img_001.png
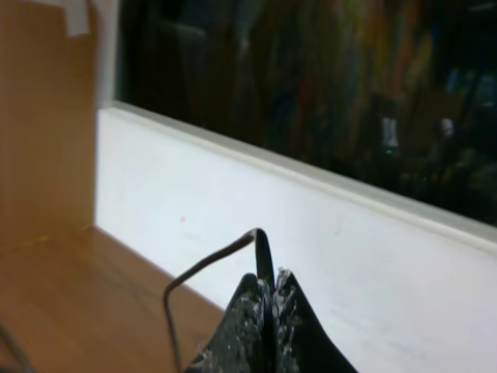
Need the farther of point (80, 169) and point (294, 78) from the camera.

The more distant is point (80, 169).

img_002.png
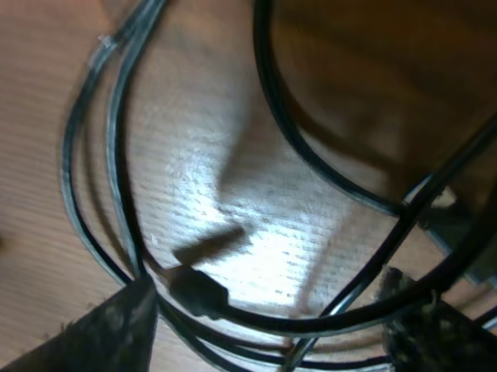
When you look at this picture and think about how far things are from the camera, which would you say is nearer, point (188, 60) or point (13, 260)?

That's point (188, 60).

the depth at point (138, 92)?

Looks like 11.5 cm.

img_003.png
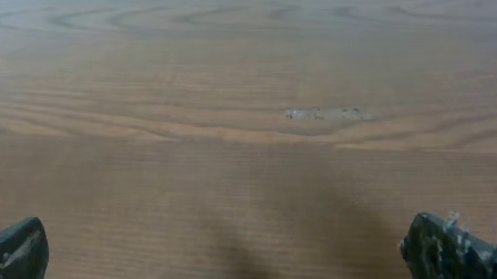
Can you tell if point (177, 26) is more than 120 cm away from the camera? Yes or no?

no

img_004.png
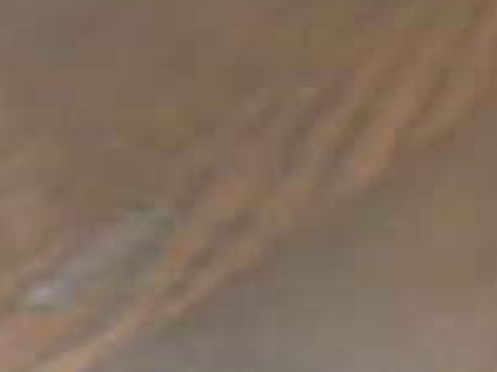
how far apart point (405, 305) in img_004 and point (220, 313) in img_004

About 9.0 cm apart.

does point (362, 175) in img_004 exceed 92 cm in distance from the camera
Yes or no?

no

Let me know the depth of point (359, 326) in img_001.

It's roughly 58.7 cm from the lens.

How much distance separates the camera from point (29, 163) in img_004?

About 41.9 cm.

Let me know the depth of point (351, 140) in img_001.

59.4 cm, roughly.

